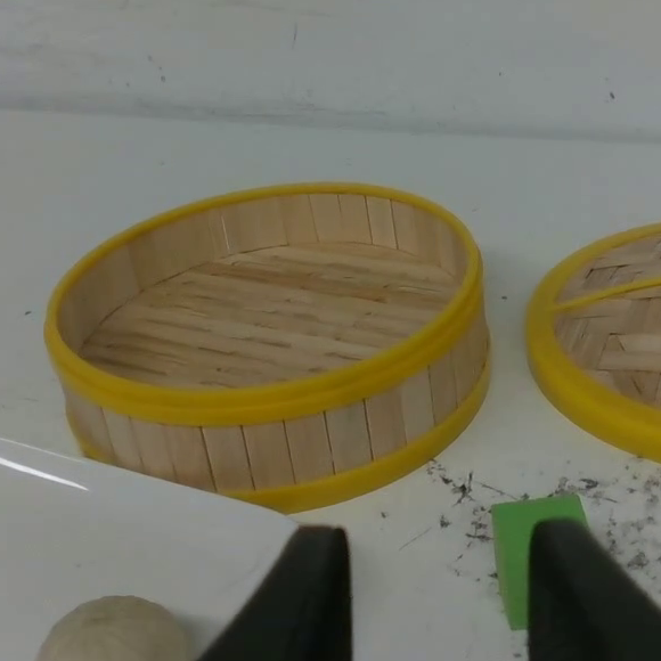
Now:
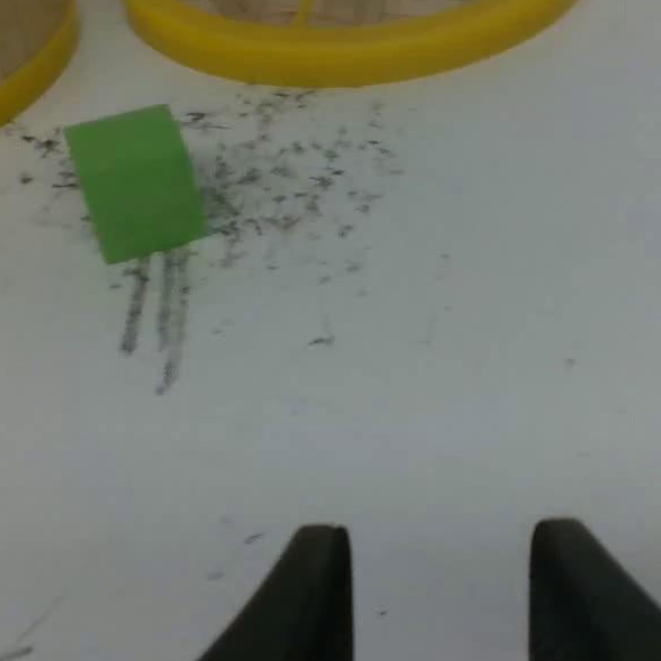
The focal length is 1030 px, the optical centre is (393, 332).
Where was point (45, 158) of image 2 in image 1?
[460, 504]
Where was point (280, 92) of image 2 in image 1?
out of view
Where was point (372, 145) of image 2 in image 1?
out of view
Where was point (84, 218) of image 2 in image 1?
[493, 574]
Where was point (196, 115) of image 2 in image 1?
[589, 482]
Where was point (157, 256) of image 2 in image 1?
hidden
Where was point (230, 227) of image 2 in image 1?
hidden
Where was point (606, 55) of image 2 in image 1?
out of view
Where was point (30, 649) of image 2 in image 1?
out of view
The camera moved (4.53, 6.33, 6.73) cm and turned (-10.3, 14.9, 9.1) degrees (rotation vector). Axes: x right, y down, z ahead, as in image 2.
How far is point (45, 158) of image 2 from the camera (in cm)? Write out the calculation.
In image 1: (460, 504)
Lens distortion: small
With the camera's turn undone = (460, 504) rotated by (10.3, -14.9, -9.1) degrees = (203, 327)
Parallax in y = 327 - 158 = 169 px
Pixels from centre = 327 - 332 = -5 px
Depth = (focal length * move down - pixels from centre * move ahead) / parallax = (1030 * 6.33 - (-5) * 6.73) / 169 = (6519.9 - (-33.65)) / 169 = 6553.55 / 169 = 38.8 cm
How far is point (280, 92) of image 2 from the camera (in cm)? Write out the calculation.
In image 1: out of view, so can't triangulate
Depth by eye: about 41.3 cm
